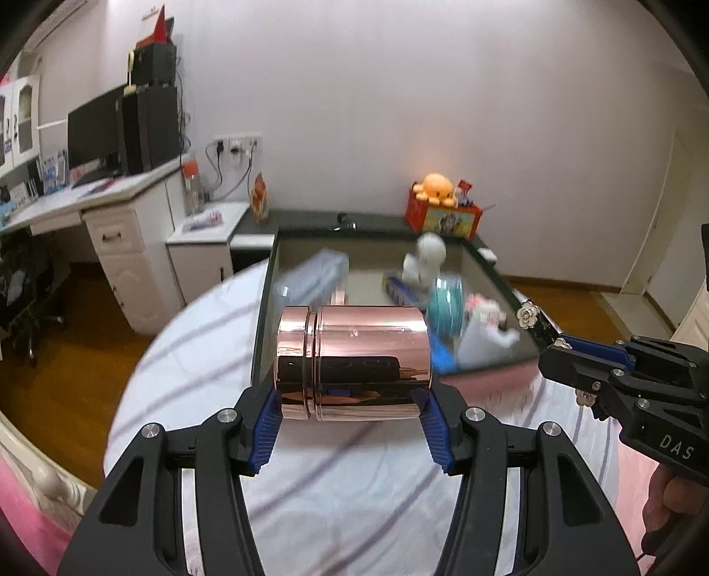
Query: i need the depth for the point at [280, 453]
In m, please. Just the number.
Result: 0.183
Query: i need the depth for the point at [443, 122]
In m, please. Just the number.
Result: 1.079
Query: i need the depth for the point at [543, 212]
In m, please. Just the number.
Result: 1.379
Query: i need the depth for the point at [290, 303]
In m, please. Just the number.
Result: 0.239
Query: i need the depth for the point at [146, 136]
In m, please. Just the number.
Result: 0.722
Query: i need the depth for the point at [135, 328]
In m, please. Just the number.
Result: 1.046
